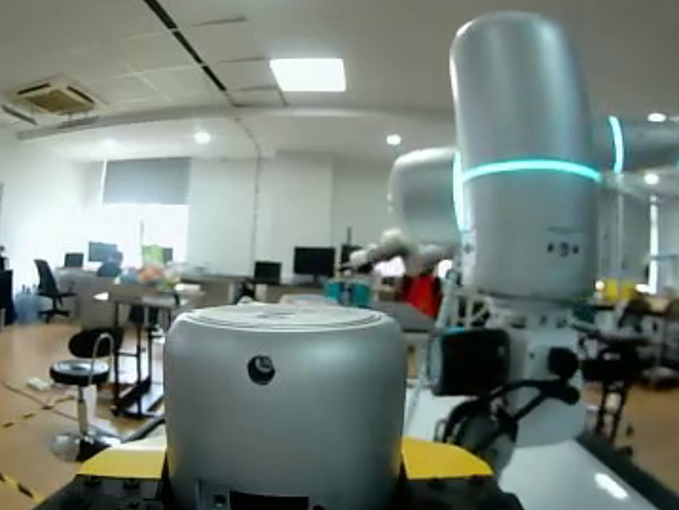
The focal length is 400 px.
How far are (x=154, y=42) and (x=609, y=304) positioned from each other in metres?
4.994

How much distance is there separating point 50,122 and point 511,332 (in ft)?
17.539

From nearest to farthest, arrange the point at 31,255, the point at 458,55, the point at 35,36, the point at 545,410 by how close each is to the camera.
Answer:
1. the point at 545,410
2. the point at 458,55
3. the point at 35,36
4. the point at 31,255

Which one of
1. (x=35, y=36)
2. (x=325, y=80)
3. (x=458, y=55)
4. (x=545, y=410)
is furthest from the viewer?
(x=325, y=80)

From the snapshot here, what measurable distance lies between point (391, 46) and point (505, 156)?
2.988 m

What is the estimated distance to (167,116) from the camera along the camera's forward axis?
3.936m

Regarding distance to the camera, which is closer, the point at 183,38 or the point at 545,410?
the point at 545,410

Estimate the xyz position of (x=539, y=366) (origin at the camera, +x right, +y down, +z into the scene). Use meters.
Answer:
(0.116, 0.062, 0.203)

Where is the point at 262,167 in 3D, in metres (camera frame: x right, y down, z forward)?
(-0.959, -1.114, 4.961)

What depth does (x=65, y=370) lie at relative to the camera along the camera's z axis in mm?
1474

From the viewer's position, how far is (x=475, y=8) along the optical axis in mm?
2140

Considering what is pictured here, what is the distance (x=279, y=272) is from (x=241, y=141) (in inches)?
66.38

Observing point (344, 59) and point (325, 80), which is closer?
point (344, 59)

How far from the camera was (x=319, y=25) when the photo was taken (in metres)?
2.494

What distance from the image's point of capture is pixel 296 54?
2.907 meters

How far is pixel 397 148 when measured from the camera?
4.939 metres

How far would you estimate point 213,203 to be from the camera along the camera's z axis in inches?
193.96

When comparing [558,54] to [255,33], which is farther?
[255,33]

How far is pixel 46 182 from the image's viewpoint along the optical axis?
14.520ft

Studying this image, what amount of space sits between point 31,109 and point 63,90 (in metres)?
0.770

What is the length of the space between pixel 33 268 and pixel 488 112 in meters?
5.786

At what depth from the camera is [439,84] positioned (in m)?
3.318

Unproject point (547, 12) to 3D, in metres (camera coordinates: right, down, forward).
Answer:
(1.386, -1.554, 1.994)
